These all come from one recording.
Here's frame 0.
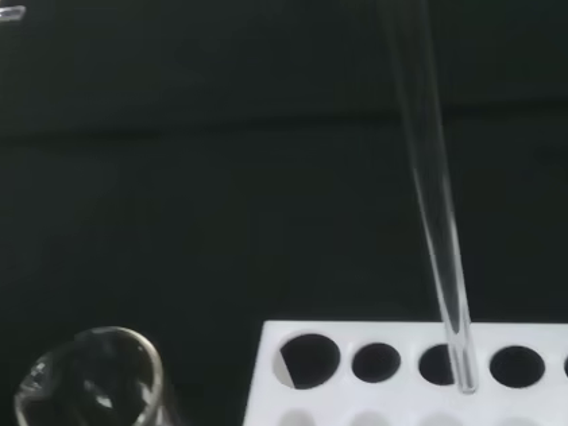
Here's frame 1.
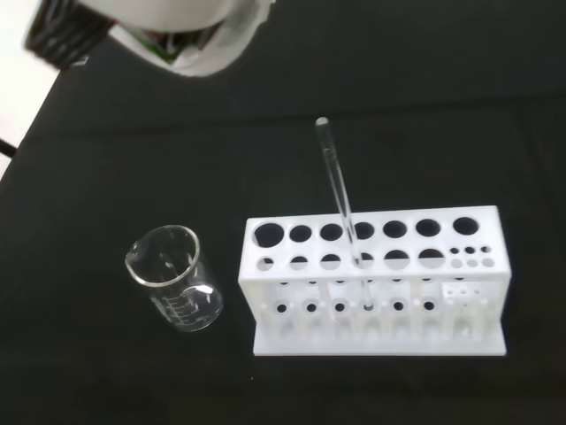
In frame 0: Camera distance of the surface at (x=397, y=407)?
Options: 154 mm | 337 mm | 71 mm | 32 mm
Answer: 337 mm
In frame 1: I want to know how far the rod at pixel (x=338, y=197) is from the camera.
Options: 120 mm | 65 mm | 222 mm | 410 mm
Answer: 410 mm
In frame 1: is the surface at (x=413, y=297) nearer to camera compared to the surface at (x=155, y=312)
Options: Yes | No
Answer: Yes
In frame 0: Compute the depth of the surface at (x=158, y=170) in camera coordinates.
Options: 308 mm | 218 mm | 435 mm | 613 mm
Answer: 613 mm
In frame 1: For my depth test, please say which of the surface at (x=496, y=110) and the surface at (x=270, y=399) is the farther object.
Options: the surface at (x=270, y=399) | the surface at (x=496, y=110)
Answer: the surface at (x=496, y=110)
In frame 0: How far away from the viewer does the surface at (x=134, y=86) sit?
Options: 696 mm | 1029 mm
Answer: 696 mm
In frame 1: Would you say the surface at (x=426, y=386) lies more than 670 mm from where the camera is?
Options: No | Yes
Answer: No
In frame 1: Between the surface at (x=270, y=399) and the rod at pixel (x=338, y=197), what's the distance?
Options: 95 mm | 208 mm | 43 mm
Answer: 208 mm
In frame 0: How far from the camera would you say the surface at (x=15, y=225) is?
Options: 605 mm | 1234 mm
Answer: 605 mm
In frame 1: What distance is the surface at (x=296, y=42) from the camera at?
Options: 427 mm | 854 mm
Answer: 854 mm
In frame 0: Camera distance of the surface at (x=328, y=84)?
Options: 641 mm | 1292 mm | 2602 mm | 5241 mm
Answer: 641 mm
